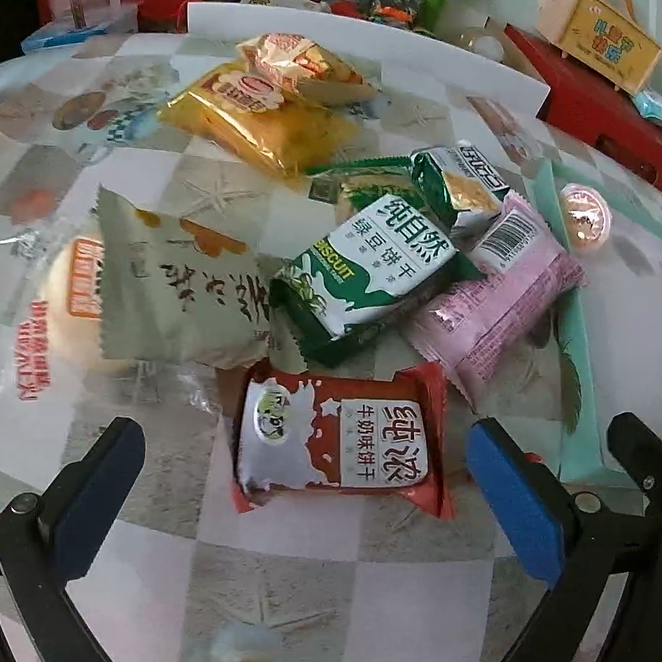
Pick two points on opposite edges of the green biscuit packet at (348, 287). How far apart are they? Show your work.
Actual span ≈ 7.0 cm
Opposite edges: (294, 323), (438, 228)
Span in pixels = √((438 - 294)² + (323 - 228)²) = 173 px
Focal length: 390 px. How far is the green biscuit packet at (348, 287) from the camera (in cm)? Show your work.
Depth = focal length · actual span / span in pixels = 390 · 7.0 / 173 = 15.8 cm
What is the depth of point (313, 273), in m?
0.152
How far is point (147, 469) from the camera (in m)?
0.133
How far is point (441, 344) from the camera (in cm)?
15.9
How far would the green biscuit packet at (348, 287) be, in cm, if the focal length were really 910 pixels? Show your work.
Depth = focal length · actual span / span in pixels = 910 · 7.0 / 173 = 36.8 cm
